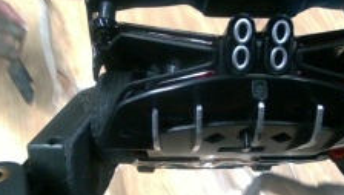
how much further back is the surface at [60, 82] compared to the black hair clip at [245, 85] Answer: 0.287 metres
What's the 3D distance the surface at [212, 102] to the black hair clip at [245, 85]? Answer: 0.008 metres
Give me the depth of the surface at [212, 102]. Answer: 0.072 metres
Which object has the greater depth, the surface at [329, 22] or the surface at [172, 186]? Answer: The surface at [329, 22]
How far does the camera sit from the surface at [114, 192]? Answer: 0.296 metres
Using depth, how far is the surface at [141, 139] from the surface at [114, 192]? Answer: 0.234 metres
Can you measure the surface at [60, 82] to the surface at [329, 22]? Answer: 0.336 metres
